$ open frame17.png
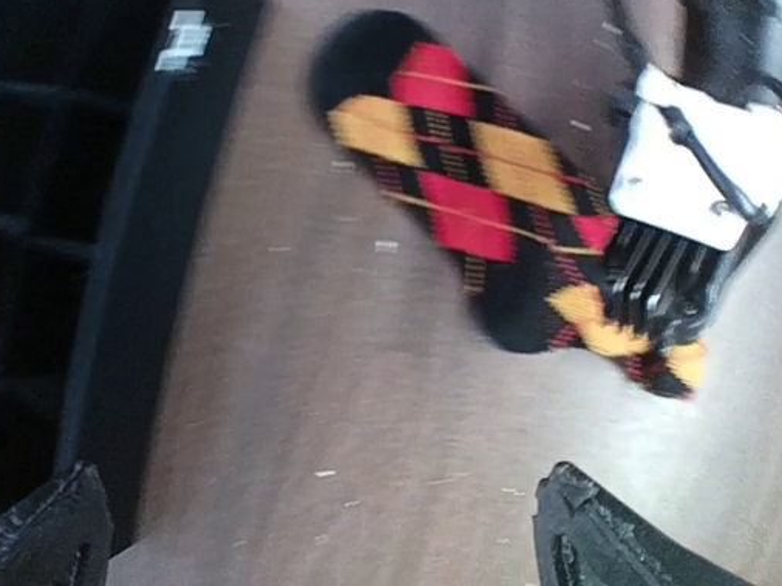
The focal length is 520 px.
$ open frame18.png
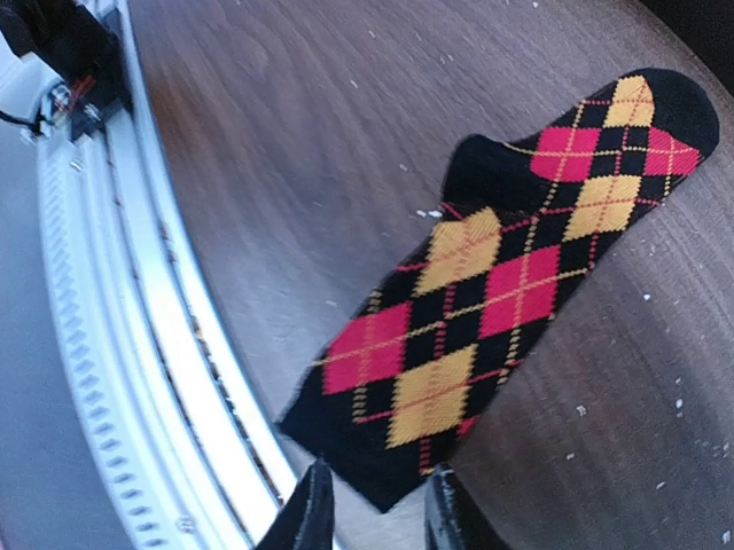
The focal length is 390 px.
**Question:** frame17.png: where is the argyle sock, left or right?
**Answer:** right

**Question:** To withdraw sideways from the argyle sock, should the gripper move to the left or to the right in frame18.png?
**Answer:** left

